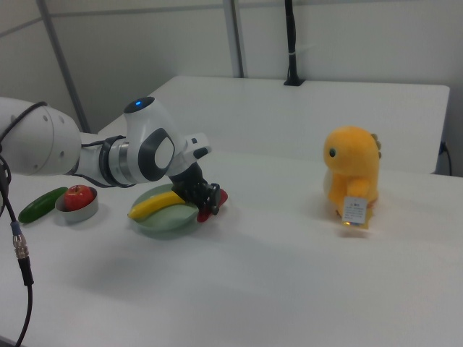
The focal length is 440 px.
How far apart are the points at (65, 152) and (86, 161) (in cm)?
20.4
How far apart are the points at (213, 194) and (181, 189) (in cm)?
7.6
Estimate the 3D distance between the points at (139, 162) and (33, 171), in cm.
22.6
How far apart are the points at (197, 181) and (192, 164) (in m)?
0.043
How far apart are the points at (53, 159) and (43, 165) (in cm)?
1.7
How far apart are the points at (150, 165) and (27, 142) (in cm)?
27.4
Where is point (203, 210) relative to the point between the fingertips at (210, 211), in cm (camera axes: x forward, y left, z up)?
0.5, 1.9, 0.1
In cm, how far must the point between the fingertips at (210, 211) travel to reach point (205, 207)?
2.0
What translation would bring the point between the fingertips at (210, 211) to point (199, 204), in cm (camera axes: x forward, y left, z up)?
-1.1, 2.9, 1.9
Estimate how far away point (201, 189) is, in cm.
103.5
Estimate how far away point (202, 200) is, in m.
1.063
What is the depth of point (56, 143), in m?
0.640
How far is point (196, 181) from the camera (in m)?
1.016
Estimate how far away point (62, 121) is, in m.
0.659
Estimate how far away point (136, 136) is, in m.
0.858
